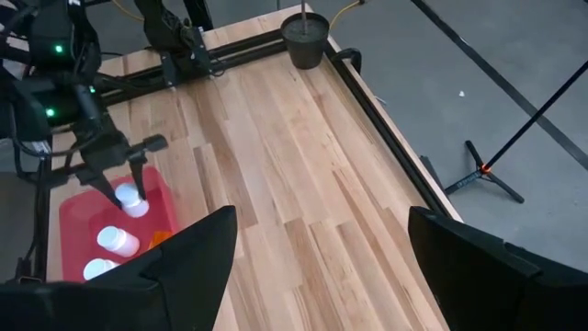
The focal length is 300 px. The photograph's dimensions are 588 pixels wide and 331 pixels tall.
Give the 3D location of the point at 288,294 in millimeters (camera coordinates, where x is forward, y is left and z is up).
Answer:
(518, 20, -224)

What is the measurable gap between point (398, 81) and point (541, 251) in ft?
3.906

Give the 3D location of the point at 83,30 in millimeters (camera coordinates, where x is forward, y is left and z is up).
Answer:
(420, 308, 192)

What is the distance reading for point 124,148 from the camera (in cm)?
43.3

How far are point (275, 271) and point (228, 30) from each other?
0.711 m

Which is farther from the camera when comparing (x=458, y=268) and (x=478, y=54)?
(x=478, y=54)

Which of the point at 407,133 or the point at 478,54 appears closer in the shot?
the point at 407,133

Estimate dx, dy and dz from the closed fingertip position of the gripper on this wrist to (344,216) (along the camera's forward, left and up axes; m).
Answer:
(0.475, -0.076, -0.081)

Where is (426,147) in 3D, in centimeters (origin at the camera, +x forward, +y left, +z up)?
(165.2, -70.5, 9.9)

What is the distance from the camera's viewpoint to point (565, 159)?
61.83 inches

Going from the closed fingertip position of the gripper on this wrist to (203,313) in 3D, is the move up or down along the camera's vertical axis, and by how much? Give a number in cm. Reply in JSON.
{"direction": "down", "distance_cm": 2.0}

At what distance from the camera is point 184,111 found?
74.2 centimetres

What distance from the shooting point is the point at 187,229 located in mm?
84

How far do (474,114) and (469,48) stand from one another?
1.968 ft

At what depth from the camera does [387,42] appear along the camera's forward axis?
6.918 feet

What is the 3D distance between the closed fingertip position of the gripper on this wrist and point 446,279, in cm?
4.2

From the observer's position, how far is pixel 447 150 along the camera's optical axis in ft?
5.370

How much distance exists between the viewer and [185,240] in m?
0.076

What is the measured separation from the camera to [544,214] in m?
1.423

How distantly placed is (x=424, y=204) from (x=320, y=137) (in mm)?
261

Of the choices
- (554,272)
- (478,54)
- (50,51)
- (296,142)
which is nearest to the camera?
(554,272)

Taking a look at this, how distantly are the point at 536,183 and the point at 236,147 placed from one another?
1.589 m

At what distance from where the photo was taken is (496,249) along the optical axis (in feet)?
0.238

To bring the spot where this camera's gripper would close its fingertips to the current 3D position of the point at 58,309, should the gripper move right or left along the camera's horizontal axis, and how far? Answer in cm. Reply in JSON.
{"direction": "left", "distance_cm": 4.0}

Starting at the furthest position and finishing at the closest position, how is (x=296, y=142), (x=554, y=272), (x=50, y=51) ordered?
(x=296, y=142) > (x=50, y=51) > (x=554, y=272)

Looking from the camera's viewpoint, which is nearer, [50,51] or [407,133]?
[50,51]

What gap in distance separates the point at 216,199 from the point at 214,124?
0.200 meters
